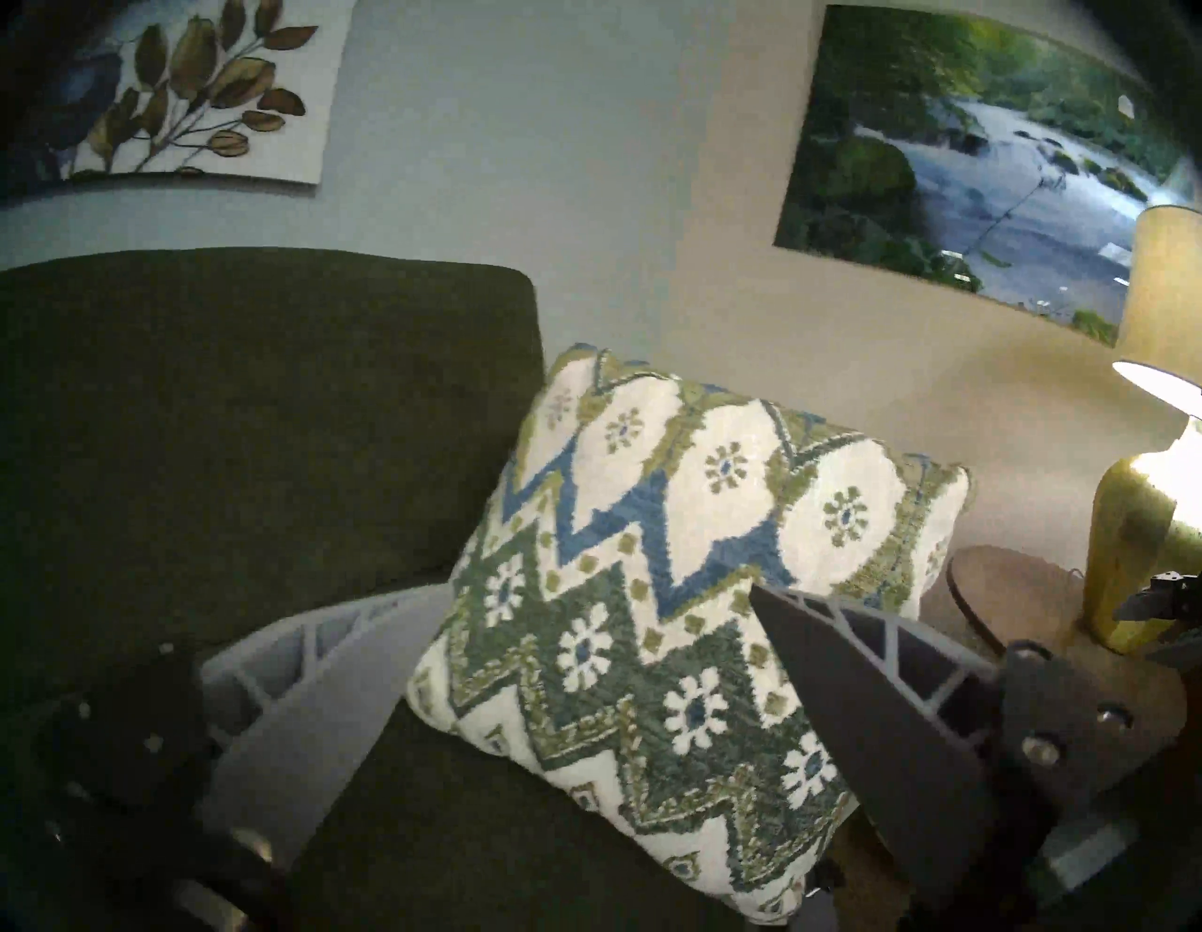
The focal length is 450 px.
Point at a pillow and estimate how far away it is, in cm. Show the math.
Position in the image: (603, 655)
Opposite edges: (602, 816), (769, 402)
Apparent span = sqrt((769 - 602)**2 + (816 - 402)**2) = 446 px
Physical span ~ 32.8 cm
Distance from the camera = focal length * physical span / apparent span = 450 * 32.8 / 446 = 33.1 cm
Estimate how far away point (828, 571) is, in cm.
27.8
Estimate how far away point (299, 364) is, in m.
0.486
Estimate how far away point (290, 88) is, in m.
0.583
